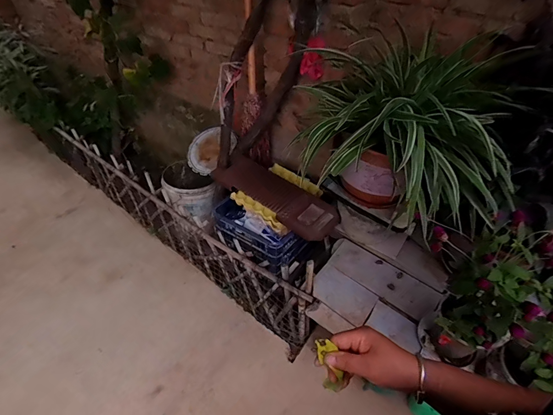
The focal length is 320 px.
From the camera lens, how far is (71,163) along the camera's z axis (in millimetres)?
2281

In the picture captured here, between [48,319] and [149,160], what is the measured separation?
119.1 centimetres

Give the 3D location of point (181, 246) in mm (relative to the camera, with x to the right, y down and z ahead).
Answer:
(-508, 207, 1699)

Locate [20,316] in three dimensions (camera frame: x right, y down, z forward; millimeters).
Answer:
(-1199, 513, 1491)

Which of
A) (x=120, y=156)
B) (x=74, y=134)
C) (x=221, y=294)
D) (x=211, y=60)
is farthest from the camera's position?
(x=120, y=156)

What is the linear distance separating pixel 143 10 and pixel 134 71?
1.137 ft

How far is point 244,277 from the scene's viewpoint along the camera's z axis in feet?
4.451

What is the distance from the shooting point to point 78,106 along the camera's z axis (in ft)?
7.338

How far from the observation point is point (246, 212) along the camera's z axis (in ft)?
4.339

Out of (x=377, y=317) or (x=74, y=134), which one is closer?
(x=377, y=317)

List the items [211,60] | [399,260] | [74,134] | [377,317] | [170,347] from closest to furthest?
[377,317]
[399,260]
[170,347]
[211,60]
[74,134]

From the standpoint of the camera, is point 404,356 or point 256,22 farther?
point 256,22

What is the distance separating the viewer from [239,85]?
1.348 m

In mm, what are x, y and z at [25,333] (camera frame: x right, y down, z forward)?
(-1125, 566, 1425)

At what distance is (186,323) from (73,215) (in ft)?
3.337

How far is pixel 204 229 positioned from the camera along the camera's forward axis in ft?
4.471

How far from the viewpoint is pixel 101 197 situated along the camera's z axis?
2.033 m

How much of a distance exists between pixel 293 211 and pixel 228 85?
602 millimetres

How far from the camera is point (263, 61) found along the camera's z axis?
1.351 metres

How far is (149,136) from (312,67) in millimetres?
1539

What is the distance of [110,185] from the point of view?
6.431ft

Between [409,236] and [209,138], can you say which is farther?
[209,138]

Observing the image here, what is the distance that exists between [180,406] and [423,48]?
1476mm
